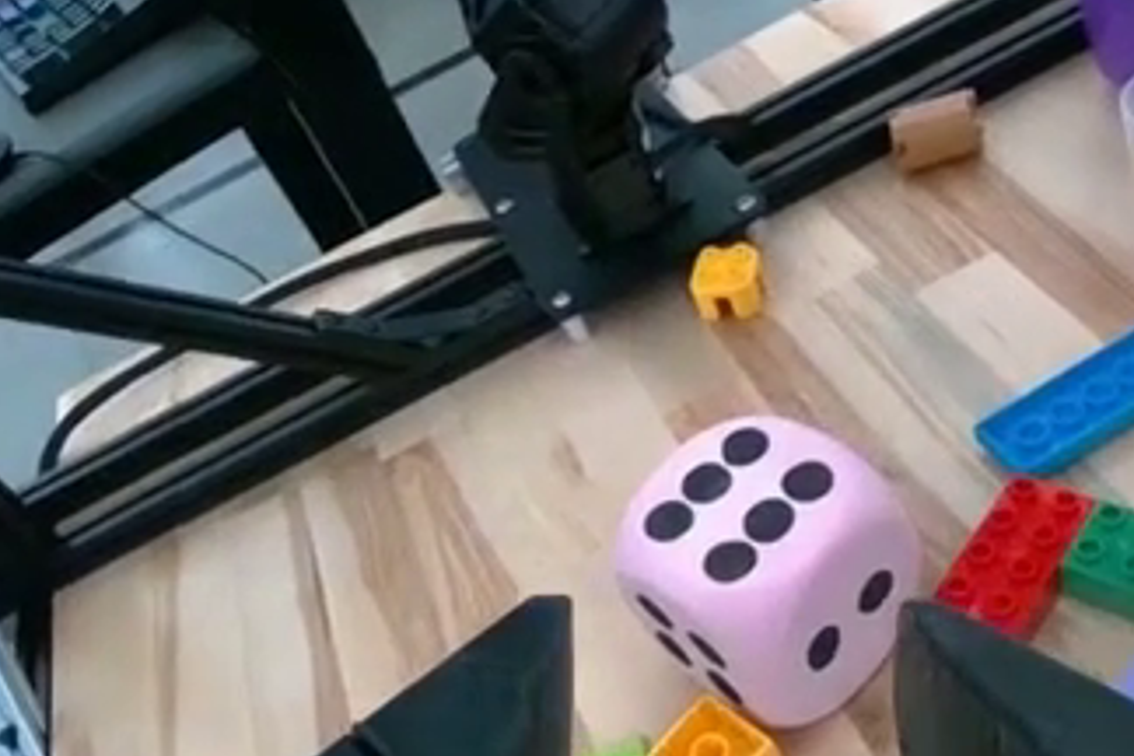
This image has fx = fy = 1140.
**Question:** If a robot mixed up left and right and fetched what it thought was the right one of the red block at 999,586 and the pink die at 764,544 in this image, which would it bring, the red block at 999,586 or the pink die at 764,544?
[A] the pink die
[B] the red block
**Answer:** A

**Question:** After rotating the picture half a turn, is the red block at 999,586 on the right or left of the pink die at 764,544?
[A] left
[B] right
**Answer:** A

